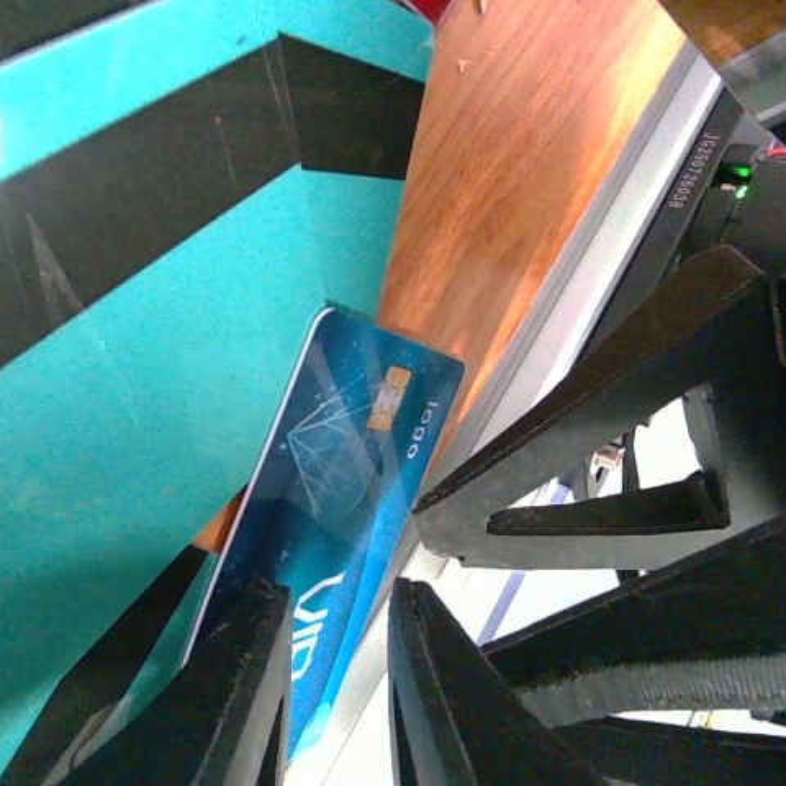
How much distance separates the camera from the blue card at (357, 429), in cm? Just the number.
10.4
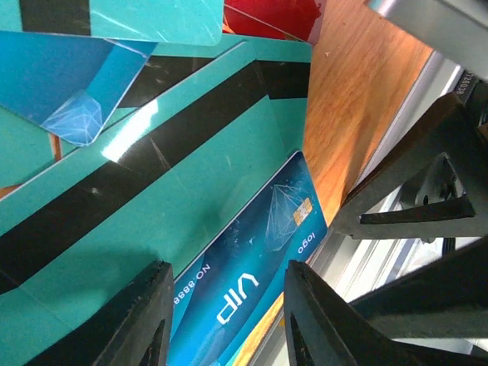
How much distance separates the camera from the red VIP card at (288, 0), in cm? Just the number.
10.4
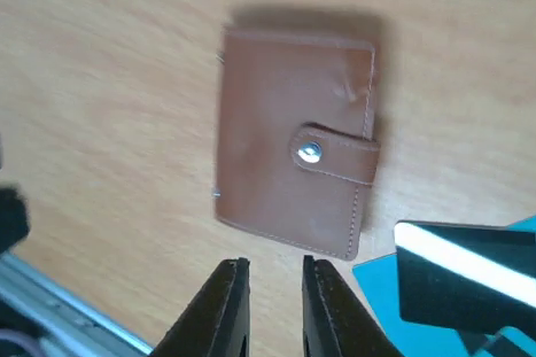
How much distance separates the camera from the brown stitched leather-like card holder at (296, 148), in cm? Just the number.
21.4
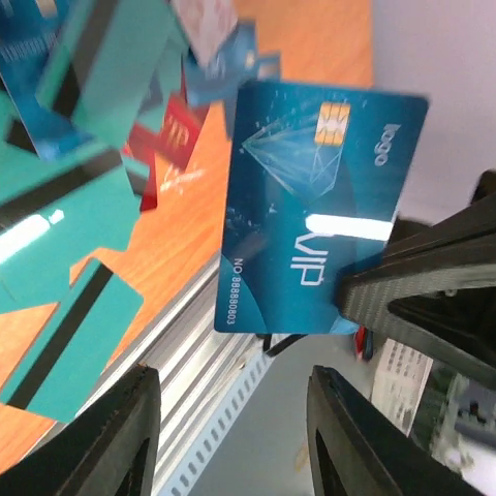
How much distance separates the camera from the blue credit card at (320, 159), in cm? Just the number.
11.7
